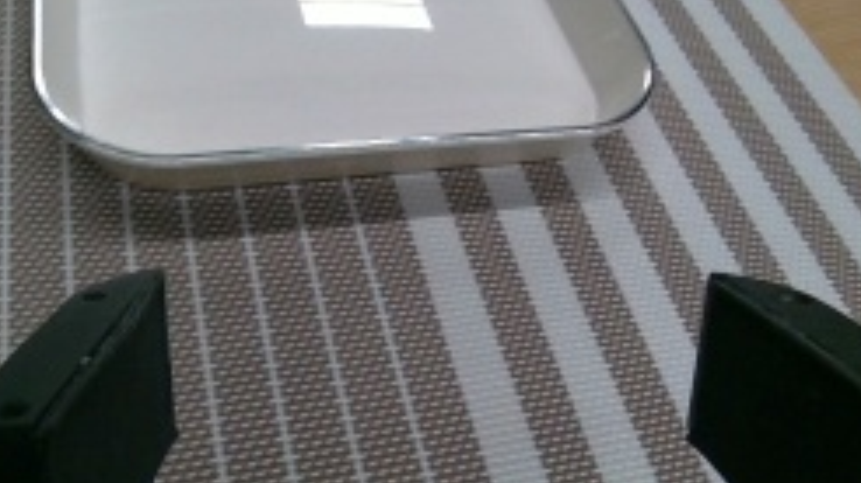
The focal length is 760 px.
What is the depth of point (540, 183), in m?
0.191
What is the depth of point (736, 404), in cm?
8.7
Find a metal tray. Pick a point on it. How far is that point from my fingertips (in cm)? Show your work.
Where the fingertips would meet: at (432, 327), depth: about 11.4 cm
Metal tray: at (320, 19), depth: about 21.2 cm
Ahead = object depth - fingertip depth = 21.2 - 11.4 = 9.8 cm
Right of the fingertips: about -2.3 cm
Down from the fingertips: about -8.0 cm
Total distance = sqrt(ahead^2 + right^2 + down^2) = sqrt(9.8^2 + (-2.3)^2 + (-8.0)^2) = 12.9 cm
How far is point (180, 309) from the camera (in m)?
0.158
